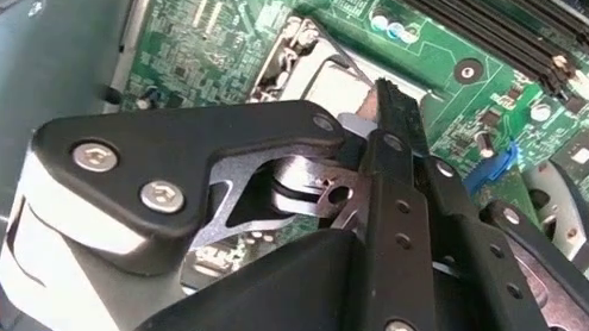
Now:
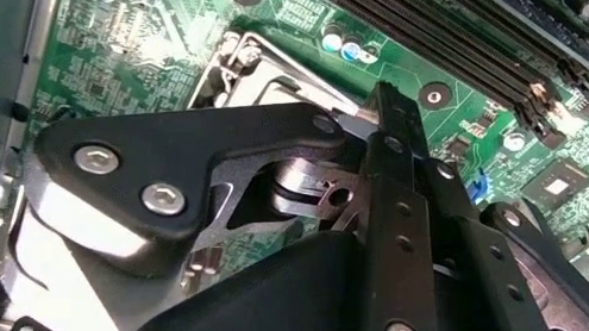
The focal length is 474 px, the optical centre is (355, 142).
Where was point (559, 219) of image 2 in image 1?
[586, 189]
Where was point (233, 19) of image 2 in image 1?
[296, 7]
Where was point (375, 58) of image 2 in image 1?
[415, 38]
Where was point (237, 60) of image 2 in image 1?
[297, 42]
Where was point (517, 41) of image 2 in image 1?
[539, 17]
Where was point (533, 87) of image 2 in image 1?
[555, 59]
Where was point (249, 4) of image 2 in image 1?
out of view
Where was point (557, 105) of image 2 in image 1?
[577, 73]
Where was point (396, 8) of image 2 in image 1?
out of view
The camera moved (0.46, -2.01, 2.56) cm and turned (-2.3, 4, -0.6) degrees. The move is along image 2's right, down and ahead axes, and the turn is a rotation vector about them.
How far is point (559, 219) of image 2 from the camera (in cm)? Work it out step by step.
Same point in image 1: (586, 189)
Lens distortion: small
With the camera's turn undone = (586, 189) rotated by (2.3, -4, 0.6) degrees = (545, 171)
Shift in y = 171 - 219 = -48 px
Pixels from centre = 171 - 142 = 29 px
Depth = (focal length × move down - pixels from centre × move ahead) / shift = (474 × (-2.01) - 29 × 2.56) / (-48) = (-952.74 - 74.24) / (-48) = -1026.98 / (-48) = 21.4 cm
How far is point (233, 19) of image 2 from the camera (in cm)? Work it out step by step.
Same point in image 1: (296, 7)
Lens distortion: small
With the camera's turn undone = (296, 7) rotated by (2.3, -4, 0.6) degrees = (263, -16)
Shift in y = -16 - 19 = -35 px
Pixels from centre = -16 - 142 = -158 px
Depth = (focal length × move down - pixels from centre × move ahead) / shift = (474 × (-2.01) - (-158) × 2.56) / (-35) = (-952.74 - (-404.48)) / (-35) = -548.26 / (-35) = 15.7 cm
